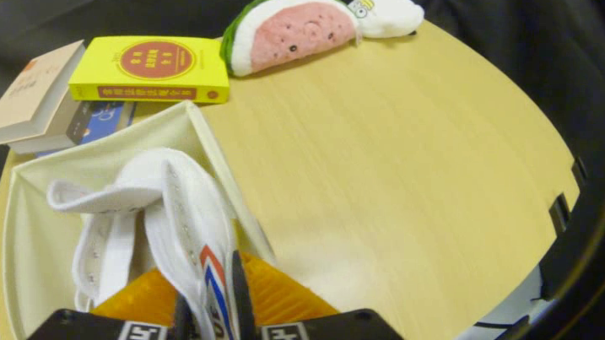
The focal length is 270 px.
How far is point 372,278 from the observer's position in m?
0.267

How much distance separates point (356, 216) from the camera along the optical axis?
31.6 centimetres

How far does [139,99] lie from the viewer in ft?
1.175

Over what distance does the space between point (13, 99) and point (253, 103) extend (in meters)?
0.447

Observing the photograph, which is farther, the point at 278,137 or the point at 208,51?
the point at 208,51

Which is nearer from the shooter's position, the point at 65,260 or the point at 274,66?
the point at 65,260

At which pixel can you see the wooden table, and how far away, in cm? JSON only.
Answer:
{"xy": [401, 164], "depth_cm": 36.4}

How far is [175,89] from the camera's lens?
0.366 m

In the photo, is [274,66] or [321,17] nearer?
[321,17]

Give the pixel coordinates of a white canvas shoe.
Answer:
[181, 207]

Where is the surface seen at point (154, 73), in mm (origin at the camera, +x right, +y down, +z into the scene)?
(-226, -172, 354)

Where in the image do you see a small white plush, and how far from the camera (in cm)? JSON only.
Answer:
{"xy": [384, 13], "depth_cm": 48.0}

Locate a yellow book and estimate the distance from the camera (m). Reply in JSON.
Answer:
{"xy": [152, 67], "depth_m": 0.358}

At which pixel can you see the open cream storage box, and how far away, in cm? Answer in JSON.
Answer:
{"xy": [39, 233], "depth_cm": 15.9}

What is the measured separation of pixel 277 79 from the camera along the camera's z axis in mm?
465

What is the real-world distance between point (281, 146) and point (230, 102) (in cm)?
13.5

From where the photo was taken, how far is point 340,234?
30.0cm

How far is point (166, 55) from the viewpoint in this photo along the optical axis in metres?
0.388

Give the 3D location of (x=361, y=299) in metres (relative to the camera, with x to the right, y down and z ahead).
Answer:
(0.073, 0.157, 0.251)

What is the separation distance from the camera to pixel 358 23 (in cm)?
49.1

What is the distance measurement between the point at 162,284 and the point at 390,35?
0.638 meters

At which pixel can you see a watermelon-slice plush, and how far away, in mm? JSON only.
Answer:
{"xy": [288, 30], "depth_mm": 408}

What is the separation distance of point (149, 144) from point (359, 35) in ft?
1.649
